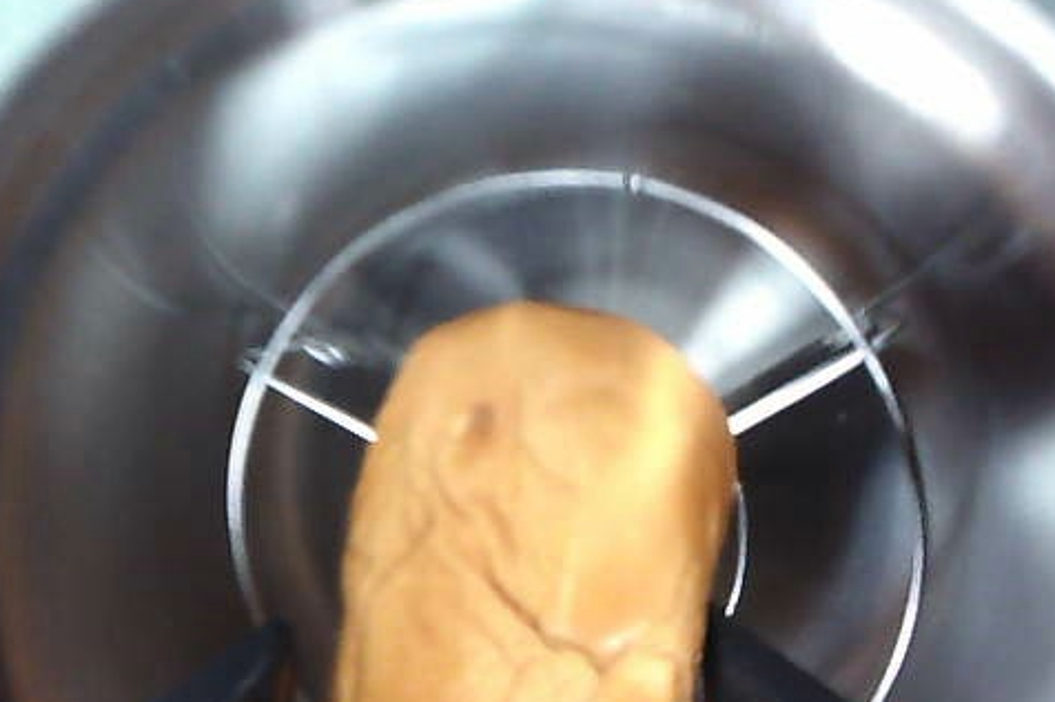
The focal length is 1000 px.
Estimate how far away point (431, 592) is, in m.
0.11
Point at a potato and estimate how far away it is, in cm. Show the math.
Pixel: (519, 616)
Endpoints: (342, 611), (700, 673)
Size in the image = √((700 - 342)² + (673 - 611)²) = 363 px
Real size ≈ 4.1 cm
Depth = focal length × real size / size in the image = 1000 × 4.1 / 363 = 11.3 cm
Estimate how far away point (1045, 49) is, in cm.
12.0
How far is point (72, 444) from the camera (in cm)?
14.9
